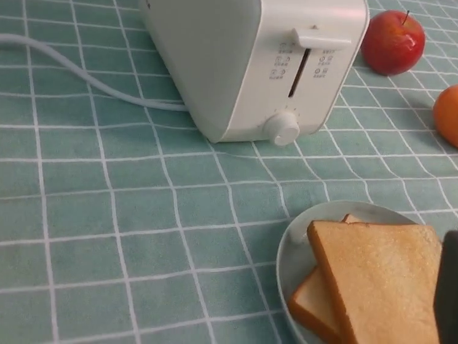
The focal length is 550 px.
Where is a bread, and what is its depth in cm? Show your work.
Pixel: (307, 303)
Endpoints: (292, 317), (330, 303)
Size in the image = sqrt((330 - 292)**2 + (317 - 303)**2) = 40 px
Real size ~ 2.8 cm
Distance = focal length * real size / size in the image = 550 * 2.8 / 40 = 38.5 cm
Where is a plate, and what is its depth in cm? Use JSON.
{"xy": [296, 261], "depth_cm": 43.4}
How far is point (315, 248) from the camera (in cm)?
42.4
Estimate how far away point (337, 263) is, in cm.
41.0
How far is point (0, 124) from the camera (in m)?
0.447
